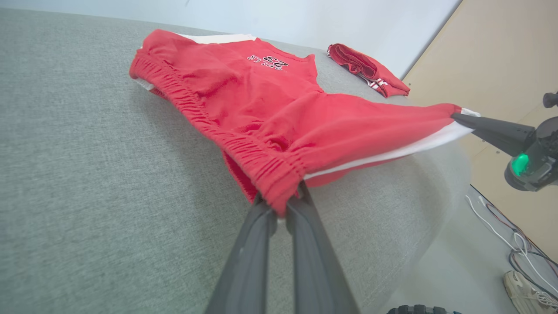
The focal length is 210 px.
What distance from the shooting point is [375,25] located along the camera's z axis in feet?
2.714

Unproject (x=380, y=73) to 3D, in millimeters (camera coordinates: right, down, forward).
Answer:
(219, -168, 453)

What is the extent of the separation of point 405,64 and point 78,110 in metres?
1.422

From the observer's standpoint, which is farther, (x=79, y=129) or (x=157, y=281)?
(x=79, y=129)

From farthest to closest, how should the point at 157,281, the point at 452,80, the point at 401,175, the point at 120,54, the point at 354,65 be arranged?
the point at 452,80 > the point at 354,65 > the point at 401,175 > the point at 120,54 > the point at 157,281

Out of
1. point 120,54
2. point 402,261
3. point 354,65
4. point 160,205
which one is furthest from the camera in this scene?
point 354,65

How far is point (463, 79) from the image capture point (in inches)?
44.19

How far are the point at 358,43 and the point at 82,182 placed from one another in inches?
37.93

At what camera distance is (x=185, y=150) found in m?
0.162

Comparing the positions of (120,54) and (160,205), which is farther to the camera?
(120,54)

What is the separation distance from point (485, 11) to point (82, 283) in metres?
1.594

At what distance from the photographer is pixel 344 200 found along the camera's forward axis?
0.656 ft

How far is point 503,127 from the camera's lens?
216 mm

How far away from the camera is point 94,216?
11.4cm

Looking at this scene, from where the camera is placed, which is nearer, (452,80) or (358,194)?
(358,194)

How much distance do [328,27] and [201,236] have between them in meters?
0.775

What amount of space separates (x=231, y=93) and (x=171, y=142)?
6.6cm

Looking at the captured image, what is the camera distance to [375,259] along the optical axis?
174mm

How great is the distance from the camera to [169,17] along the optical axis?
45.4 cm

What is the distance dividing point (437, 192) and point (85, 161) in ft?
1.211

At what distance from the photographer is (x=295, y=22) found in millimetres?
630

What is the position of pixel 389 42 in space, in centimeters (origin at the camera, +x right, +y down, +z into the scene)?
(50.1, -49.4, 94.9)

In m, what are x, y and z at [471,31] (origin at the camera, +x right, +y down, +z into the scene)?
(0.987, -0.615, 1.035)
